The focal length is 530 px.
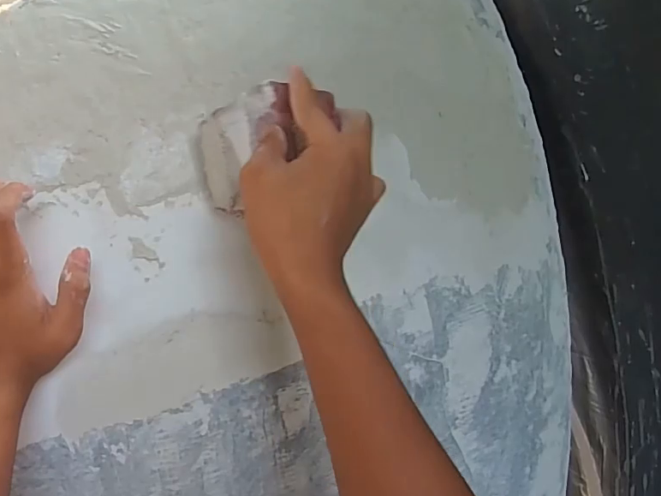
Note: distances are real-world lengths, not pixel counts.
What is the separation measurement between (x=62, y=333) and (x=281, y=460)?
203 millimetres

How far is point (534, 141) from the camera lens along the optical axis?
527mm

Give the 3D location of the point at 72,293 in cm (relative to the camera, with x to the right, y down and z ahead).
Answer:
(-15.3, 2.6, 28.6)

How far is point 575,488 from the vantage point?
2.321 feet

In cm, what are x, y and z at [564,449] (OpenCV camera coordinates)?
(28.7, 20.7, 53.6)

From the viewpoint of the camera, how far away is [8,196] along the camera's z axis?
10.31 inches

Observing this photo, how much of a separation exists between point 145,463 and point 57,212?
0.642ft

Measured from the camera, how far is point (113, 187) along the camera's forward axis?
348 millimetres

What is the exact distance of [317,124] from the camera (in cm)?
31.8

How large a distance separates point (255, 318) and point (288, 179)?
12.9 centimetres

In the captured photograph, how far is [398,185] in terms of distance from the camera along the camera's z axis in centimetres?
45.1

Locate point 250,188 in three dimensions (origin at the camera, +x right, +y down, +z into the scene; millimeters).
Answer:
(-45, -34, 298)

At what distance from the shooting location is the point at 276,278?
0.957ft

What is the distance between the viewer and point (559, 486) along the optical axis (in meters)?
0.534

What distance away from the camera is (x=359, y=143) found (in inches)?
12.97

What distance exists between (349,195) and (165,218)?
14.1cm
